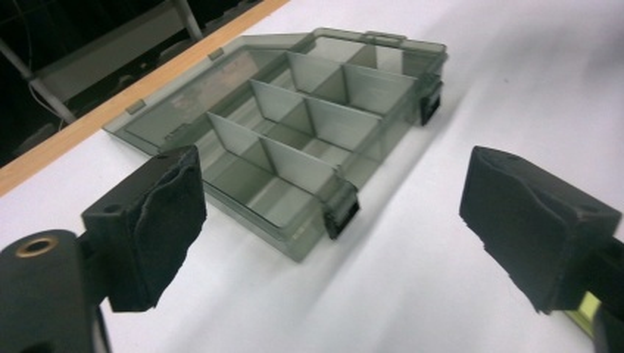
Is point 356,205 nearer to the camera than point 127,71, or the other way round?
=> The closer one is point 356,205.
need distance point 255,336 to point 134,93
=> Looks like 39cm.
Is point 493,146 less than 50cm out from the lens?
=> Yes
